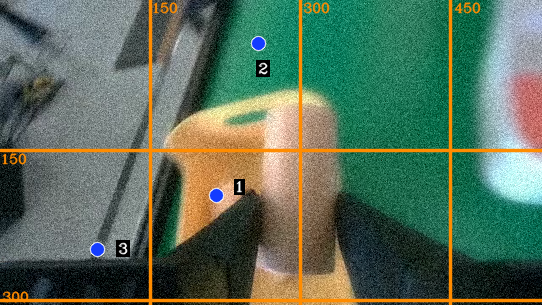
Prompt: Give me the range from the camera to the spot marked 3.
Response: 1510 mm

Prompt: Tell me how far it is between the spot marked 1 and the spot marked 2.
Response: 248 mm

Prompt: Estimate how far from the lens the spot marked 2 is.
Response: 414 mm

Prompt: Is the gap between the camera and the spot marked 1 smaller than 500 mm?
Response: yes

